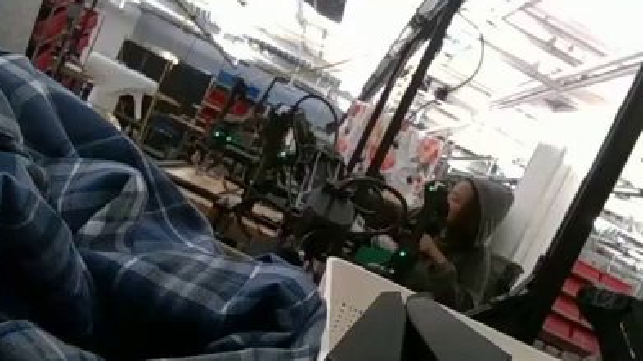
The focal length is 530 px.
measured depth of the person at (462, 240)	7.2 ft
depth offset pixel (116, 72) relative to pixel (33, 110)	1.6 ft
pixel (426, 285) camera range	7.1 ft
